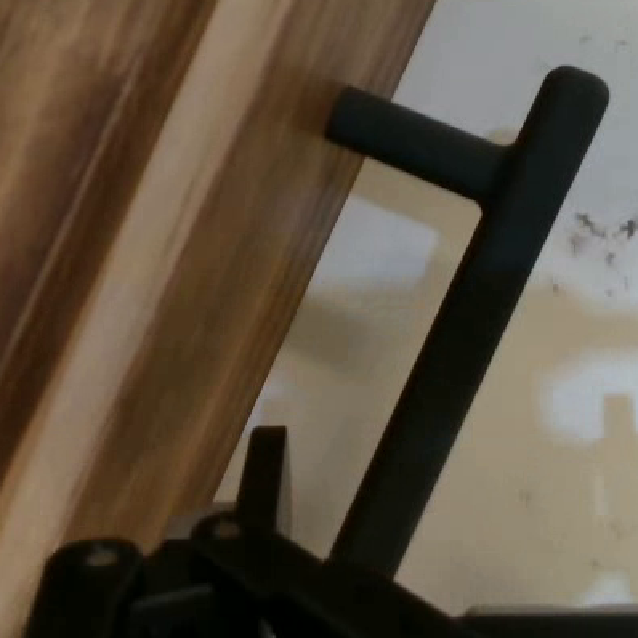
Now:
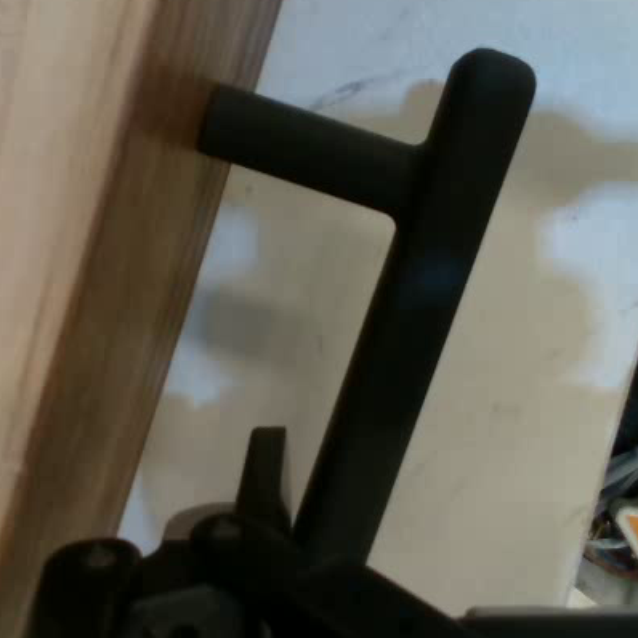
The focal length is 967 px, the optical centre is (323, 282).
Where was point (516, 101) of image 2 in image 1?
moved
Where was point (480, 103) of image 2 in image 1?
moved
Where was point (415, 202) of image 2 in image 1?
moved
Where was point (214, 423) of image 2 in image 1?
out of view
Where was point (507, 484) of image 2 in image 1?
out of view
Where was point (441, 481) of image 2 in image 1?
out of view
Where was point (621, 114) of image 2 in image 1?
out of view
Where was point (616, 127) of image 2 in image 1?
out of view
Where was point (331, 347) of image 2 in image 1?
out of view
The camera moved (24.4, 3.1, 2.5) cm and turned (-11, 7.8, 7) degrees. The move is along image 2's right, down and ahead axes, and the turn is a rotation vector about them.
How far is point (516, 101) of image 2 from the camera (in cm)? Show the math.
In image 1: it moved, so can't triangulate
Depth by eye ≈ 15.3 cm
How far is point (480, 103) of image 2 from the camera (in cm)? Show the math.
In image 1: it moved, so can't triangulate
Depth by eye ≈ 15.3 cm
